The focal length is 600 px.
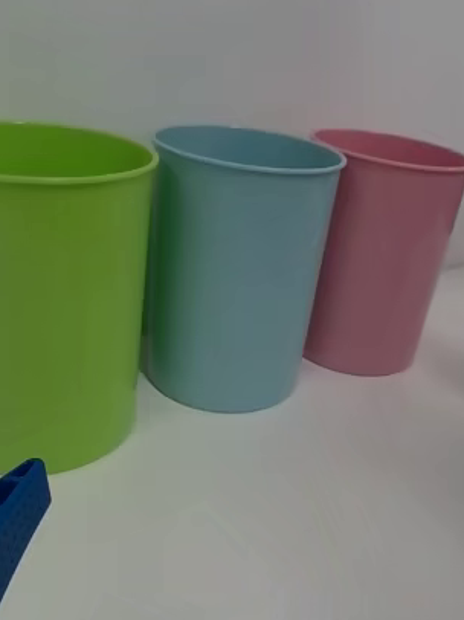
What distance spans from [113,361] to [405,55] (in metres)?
0.519

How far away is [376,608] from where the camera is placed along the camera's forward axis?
0.368m

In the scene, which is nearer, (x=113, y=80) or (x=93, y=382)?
(x=93, y=382)

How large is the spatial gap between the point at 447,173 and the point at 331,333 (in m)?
0.192

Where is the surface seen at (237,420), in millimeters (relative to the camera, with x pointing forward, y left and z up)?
(530, -5, -97)

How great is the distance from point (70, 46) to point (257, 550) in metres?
0.422

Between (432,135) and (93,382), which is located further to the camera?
(432,135)

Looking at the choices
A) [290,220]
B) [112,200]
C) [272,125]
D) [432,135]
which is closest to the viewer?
[112,200]

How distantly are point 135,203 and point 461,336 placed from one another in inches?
18.97

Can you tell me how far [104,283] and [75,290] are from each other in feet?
0.066

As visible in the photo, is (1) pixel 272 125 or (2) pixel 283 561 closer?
(2) pixel 283 561

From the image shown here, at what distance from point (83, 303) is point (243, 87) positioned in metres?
0.317

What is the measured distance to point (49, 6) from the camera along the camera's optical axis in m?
0.484

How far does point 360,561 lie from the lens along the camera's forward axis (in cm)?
39.9

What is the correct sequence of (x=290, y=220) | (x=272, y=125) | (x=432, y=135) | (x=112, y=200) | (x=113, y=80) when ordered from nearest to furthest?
(x=112, y=200)
(x=290, y=220)
(x=113, y=80)
(x=272, y=125)
(x=432, y=135)

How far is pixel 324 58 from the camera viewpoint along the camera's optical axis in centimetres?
64.0

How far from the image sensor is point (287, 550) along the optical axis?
0.403 metres

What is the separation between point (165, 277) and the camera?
0.502 meters

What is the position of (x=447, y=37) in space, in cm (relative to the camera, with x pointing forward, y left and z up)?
(72.3, -26.9, 34.1)

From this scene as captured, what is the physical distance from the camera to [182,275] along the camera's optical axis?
0.488 metres

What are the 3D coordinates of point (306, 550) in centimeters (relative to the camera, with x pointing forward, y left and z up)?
(40.4, -5.0, -16.2)

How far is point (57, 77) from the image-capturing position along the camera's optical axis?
511mm

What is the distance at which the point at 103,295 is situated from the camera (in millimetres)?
408
